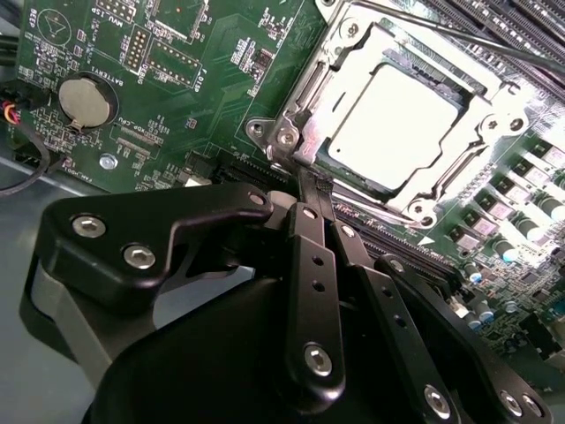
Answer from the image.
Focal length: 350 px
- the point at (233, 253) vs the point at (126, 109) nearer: point at (233, 253)
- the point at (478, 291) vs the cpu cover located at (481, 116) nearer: cpu cover located at (481, 116)
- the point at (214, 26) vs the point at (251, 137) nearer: point at (214, 26)
